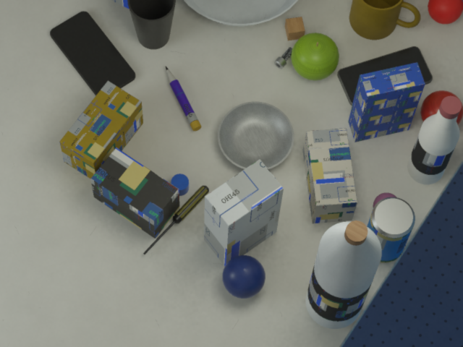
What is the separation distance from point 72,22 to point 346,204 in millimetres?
570

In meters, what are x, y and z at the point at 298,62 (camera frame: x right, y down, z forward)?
(0.110, -0.182, 2.143)

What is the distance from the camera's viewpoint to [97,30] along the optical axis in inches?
86.93

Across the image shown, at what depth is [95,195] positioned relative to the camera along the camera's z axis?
2.084 m

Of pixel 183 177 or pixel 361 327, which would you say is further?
pixel 361 327

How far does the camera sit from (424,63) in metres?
2.200

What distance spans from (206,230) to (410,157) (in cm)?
35.5

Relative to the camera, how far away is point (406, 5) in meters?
2.153

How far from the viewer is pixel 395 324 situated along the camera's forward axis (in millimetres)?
3002

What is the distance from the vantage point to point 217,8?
2236 mm

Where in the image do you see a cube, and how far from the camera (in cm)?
[294, 28], 219.7 cm

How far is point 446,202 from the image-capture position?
312.5 centimetres

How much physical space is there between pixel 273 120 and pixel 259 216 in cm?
25.0

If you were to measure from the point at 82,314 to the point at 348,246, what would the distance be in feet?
1.562

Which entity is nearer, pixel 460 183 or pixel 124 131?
pixel 124 131

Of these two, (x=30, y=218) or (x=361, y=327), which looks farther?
(x=361, y=327)

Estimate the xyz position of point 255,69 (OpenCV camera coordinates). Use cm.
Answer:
(4.1, -17.5, 219.7)

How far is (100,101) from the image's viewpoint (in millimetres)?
2074
